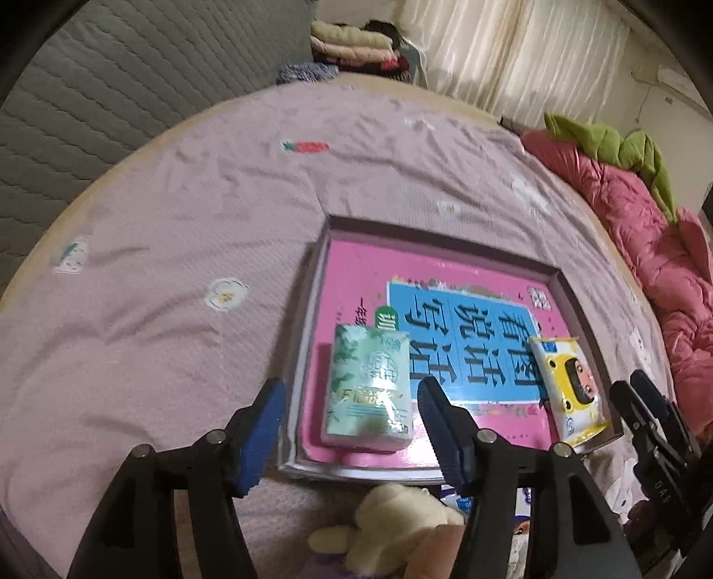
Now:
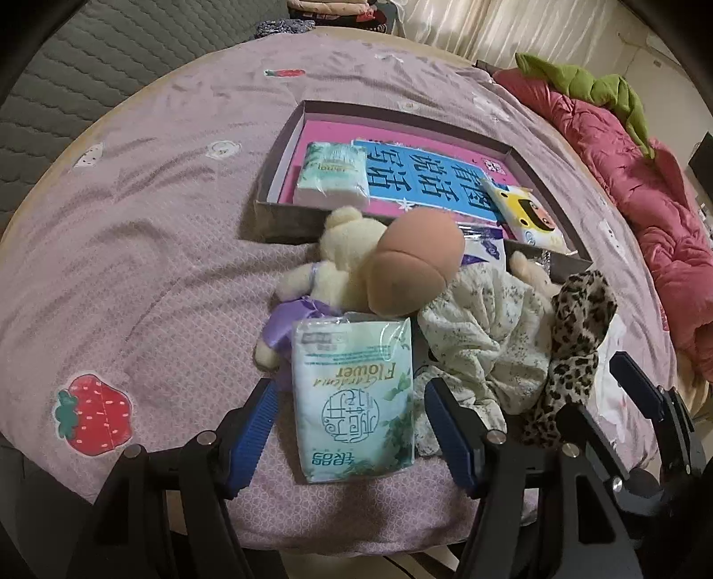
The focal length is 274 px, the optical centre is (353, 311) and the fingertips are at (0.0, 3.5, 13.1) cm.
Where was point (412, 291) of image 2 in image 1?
out of view
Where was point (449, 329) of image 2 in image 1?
out of view
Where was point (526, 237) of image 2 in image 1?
[566, 426]
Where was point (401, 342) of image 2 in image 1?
out of view
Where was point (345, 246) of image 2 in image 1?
[385, 524]
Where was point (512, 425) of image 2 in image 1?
out of view
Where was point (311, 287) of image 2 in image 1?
[346, 551]
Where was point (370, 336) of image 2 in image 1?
out of view
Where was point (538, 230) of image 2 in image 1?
[579, 407]
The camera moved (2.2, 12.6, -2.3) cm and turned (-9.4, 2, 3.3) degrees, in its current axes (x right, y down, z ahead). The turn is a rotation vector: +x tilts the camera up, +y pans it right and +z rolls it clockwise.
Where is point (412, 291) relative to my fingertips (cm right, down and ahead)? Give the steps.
In image 1: out of view, so can't triangulate
Estimated depth ≈ 11.5 cm
Right of the camera = (x - centre x) × depth / focal length = (412 - 353) × 11.5 / 274 = 2.5 cm
Down from the camera = (y - centre y) × depth / focal length = (291 - 311) × 11.5 / 274 = -0.8 cm
From the fingertips = (right, down, depth) - fingertips = (2.5, -0.8, 11.5) - (0.0, 3.5, 13.1) = (2.5, -4.3, -1.6) cm
Between the fingers? no
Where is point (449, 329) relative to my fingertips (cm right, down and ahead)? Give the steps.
In image 1: out of view, so can't triangulate
Estimated depth ≈ 12.5 cm
Right of the camera ≈ 4.6 cm
Down from the camera ≈ 0.9 cm
From the fingertips = (right, down, depth) - fingertips = (4.6, 0.9, 12.5) - (0.0, 3.5, 13.1) = (4.6, -2.6, -0.6) cm
Between the fingers? no
